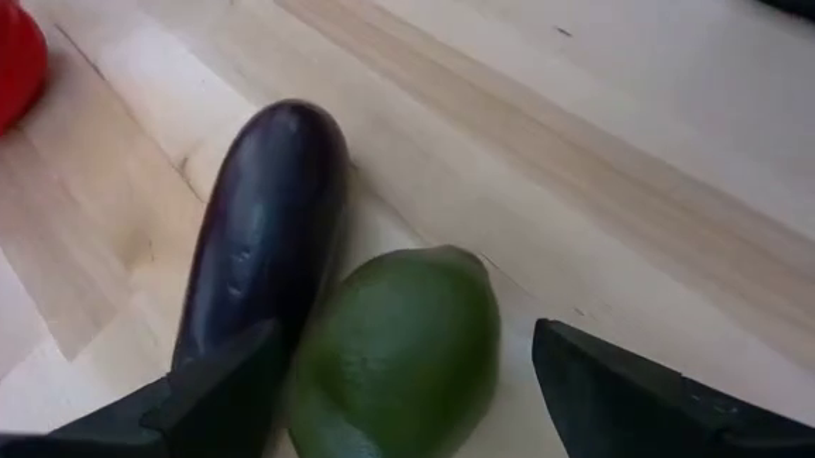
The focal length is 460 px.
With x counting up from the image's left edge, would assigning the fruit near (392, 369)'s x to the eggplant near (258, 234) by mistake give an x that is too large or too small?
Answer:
Too large
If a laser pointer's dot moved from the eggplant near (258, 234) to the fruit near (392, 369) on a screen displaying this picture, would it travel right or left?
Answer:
Right
